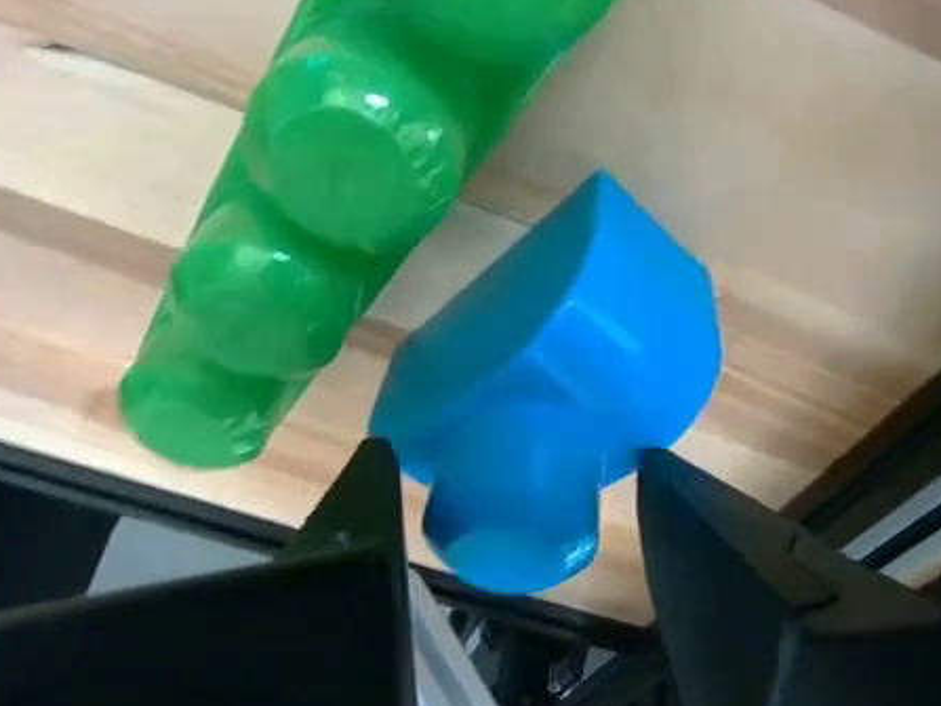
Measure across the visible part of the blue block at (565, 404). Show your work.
Real span ≈ 4.4 cm
Edges: (456, 295), (631, 471)
Span in pixels = sqrt((631 - 456)^2 + (471 - 295)^2) = 248 px
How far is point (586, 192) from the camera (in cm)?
11.1
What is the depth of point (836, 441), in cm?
15.9
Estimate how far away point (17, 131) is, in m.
0.126
